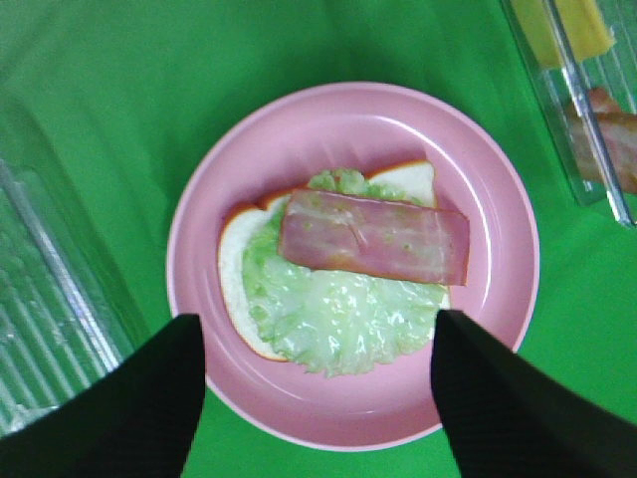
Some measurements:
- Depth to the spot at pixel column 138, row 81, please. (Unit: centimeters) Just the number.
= 28.2
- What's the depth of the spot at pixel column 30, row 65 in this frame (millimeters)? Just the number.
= 275
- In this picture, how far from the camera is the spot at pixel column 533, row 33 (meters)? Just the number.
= 0.286
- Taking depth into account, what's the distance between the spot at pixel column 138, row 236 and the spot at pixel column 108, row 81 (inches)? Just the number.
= 3.5
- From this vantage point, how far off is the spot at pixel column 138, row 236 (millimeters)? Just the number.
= 292
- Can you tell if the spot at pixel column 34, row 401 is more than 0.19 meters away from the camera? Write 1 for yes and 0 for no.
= 1
